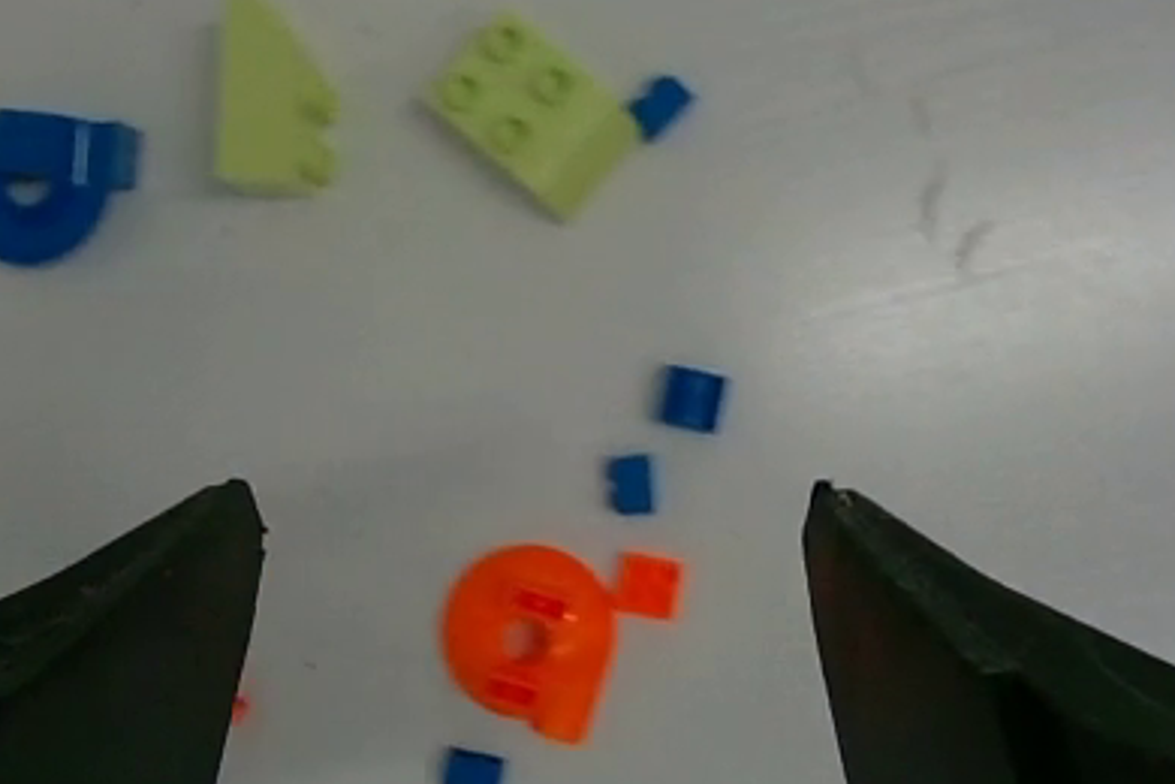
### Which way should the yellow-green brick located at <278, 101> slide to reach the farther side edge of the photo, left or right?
right

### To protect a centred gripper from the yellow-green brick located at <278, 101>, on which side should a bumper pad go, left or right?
left

